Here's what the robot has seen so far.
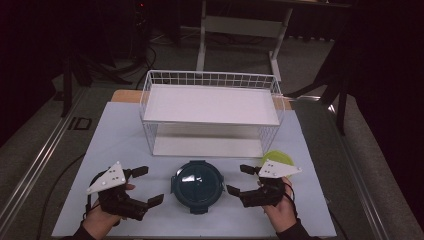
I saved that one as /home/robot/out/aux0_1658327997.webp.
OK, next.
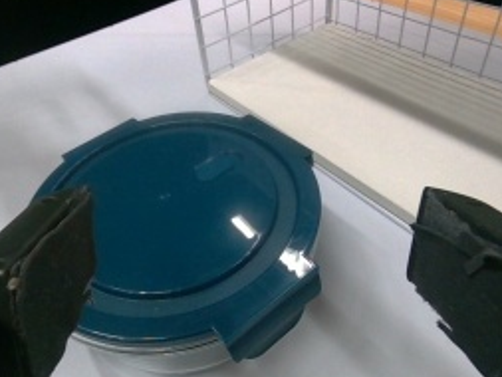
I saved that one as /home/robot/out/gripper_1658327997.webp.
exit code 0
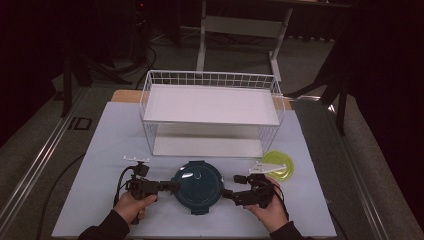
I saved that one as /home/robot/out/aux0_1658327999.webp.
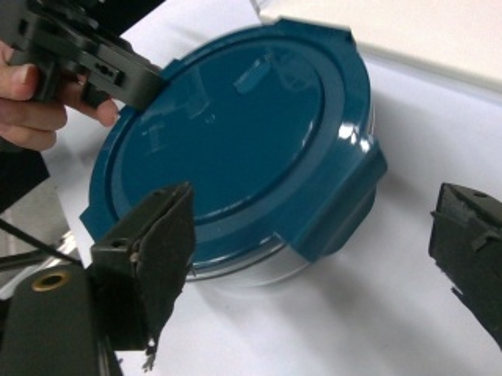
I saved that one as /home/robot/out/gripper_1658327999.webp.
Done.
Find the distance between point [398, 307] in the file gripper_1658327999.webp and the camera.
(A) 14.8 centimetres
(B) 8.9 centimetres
(A)
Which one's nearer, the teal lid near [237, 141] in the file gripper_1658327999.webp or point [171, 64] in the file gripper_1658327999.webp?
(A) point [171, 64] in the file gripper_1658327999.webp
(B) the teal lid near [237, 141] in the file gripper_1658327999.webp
(B)
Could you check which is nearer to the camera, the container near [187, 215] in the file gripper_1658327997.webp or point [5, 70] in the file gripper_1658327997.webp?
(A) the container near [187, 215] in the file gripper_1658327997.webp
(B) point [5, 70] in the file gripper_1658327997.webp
(A)
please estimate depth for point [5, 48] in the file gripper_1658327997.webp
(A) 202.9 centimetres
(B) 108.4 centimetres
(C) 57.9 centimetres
(B)
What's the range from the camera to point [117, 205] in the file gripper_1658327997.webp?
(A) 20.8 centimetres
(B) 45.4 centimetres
(A)
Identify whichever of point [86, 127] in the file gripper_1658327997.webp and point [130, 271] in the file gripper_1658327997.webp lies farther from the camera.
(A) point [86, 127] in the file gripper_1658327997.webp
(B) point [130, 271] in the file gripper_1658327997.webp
(A)
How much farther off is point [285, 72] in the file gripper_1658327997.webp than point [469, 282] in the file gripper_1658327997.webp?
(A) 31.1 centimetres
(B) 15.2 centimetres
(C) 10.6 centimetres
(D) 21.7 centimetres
(A)
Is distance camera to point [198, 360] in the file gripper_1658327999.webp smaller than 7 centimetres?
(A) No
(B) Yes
(A)
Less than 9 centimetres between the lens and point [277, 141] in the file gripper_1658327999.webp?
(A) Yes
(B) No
(B)
